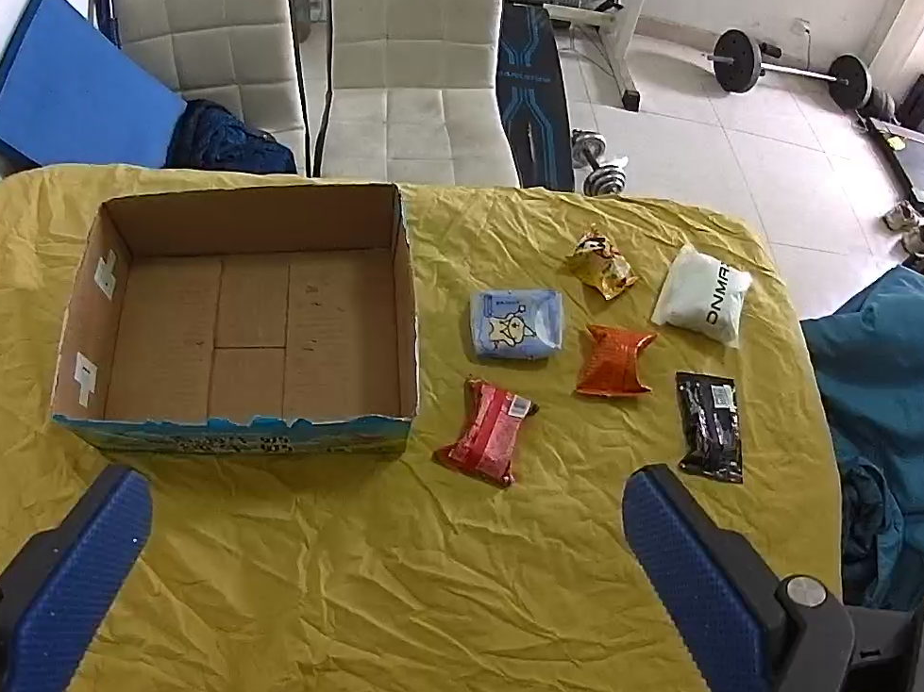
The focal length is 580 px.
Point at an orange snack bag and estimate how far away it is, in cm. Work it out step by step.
Pixel: (607, 375)
Edge pixels: (612, 396), (621, 329)
Apparent span = sqrt((621 - 612)^2 + (396 - 329)^2) = 68 px
Actual span: about 7.1 cm
Distance = focal length * actual span / apparent span = 580 * 7.1 / 68 = 60.6 cm
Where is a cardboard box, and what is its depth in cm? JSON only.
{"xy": [256, 316], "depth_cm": 62.2}
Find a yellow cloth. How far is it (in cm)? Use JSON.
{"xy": [309, 605], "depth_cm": 47.3}
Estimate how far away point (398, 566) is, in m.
0.494
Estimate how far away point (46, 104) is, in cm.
76.6
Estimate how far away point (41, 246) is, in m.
0.665
